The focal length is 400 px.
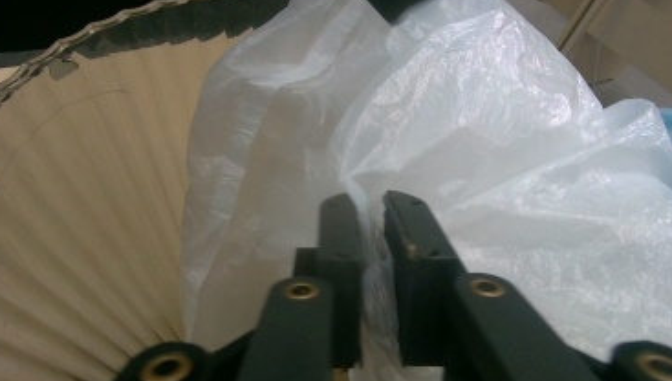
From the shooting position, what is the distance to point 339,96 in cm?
12.3

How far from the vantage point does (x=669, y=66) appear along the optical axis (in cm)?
127.9

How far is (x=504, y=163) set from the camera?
0.407ft

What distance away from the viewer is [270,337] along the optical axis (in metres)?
0.06

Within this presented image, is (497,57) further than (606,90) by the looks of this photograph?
No

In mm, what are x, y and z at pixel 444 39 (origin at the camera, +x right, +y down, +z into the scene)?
(39, -55, 145)

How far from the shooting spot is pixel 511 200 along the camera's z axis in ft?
0.38

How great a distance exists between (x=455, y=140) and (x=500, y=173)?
0.056 ft

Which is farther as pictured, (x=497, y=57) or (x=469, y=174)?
(x=497, y=57)

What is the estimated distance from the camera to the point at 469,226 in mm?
109

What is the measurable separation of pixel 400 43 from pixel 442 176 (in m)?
0.05

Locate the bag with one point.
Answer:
(376,242)

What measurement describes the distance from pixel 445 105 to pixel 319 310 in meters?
0.09

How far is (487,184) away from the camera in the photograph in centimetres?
11.8

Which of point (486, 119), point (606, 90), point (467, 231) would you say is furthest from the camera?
point (606, 90)

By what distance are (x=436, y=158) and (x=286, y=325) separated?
0.07 metres

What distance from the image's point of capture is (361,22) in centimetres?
14.5

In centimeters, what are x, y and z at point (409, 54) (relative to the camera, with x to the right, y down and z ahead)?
(2.5, -4.6, 13.6)
